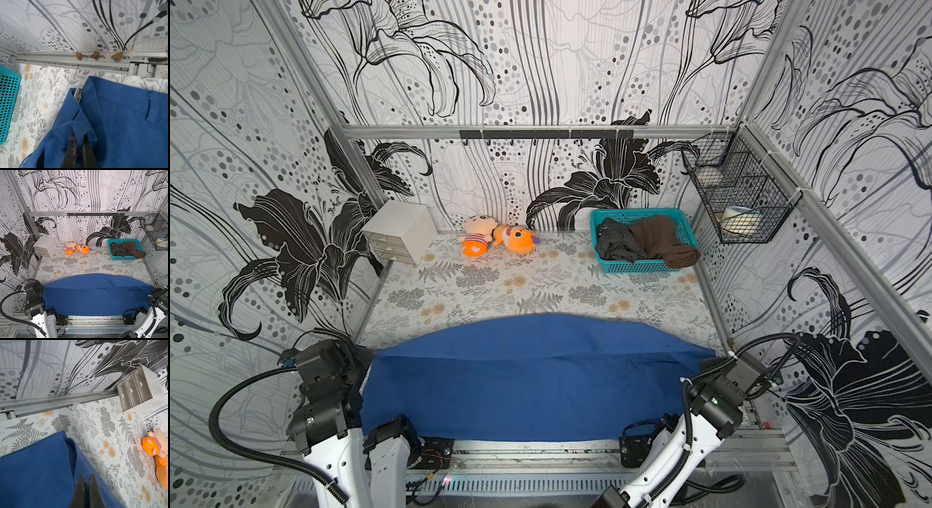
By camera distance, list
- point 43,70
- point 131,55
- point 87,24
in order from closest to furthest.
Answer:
point 87,24, point 131,55, point 43,70

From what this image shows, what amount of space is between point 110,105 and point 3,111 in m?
0.407

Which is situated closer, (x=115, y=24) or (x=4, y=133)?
(x=115, y=24)

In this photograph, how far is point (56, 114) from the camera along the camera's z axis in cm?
28.1

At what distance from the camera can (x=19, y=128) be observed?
35.7 centimetres

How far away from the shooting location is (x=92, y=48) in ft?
0.981

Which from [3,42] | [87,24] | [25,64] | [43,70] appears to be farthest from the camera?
[3,42]

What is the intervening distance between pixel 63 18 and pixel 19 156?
443 millimetres

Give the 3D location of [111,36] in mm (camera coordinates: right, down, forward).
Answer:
(62, -100, 217)

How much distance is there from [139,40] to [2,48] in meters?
0.644

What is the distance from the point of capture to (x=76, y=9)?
0.165 metres

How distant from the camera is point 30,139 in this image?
12.52 inches

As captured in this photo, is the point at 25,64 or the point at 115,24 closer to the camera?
the point at 115,24

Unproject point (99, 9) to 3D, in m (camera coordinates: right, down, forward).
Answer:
(0.025, -0.113, 0.155)

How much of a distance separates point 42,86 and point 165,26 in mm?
342

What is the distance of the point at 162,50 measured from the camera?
224mm

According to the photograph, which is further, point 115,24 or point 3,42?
point 3,42

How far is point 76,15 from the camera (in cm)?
18.0

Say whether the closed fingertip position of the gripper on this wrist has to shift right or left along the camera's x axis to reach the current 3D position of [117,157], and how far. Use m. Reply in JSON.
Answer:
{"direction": "right", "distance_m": 0.064}

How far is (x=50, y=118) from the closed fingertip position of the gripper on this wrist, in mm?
225

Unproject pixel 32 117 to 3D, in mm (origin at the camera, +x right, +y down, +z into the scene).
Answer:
(-185, 113, 330)

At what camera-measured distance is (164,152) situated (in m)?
0.152

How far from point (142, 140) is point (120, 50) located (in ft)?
0.672

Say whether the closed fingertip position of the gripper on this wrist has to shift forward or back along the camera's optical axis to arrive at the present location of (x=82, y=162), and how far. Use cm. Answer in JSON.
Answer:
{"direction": "back", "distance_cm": 1.9}

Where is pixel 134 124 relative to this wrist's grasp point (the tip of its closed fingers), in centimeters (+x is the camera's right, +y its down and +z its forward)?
(9.4, 1.7, 7.8)

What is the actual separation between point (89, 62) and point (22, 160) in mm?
393

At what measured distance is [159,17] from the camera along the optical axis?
0.146 meters
